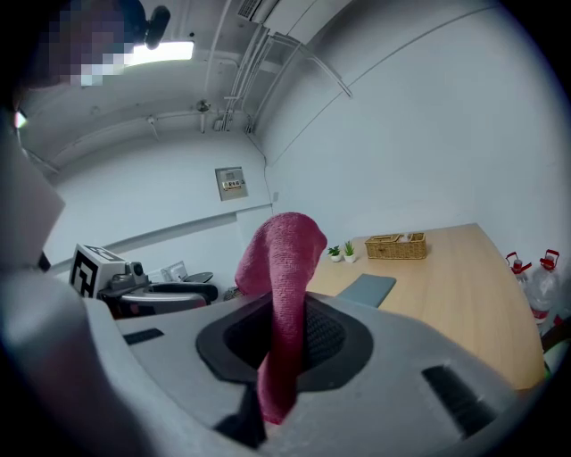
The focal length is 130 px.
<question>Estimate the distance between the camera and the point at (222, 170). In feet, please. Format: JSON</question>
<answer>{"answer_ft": 7.0}</answer>
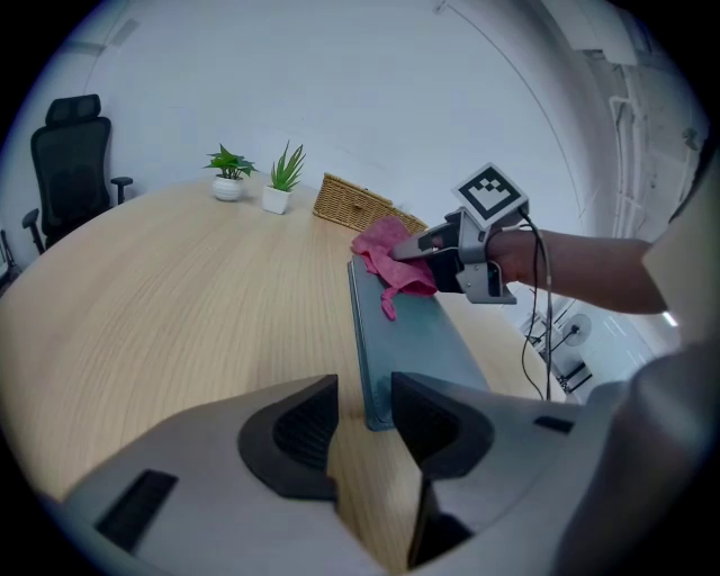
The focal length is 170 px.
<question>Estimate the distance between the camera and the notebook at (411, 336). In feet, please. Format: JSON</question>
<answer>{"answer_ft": 0.6}</answer>
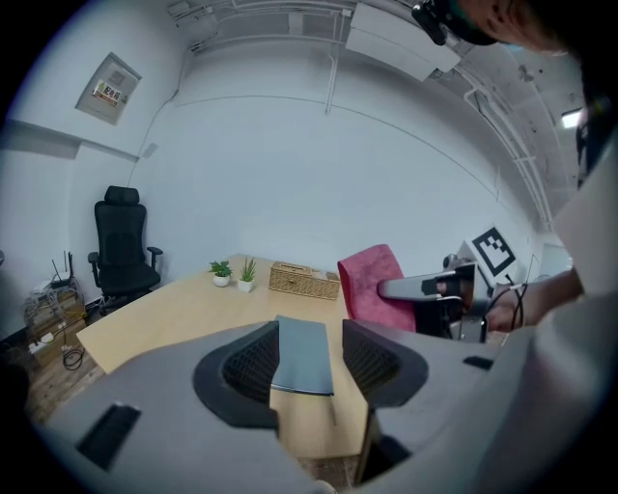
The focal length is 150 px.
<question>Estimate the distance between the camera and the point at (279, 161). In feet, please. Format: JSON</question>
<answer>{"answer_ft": 3.4}</answer>
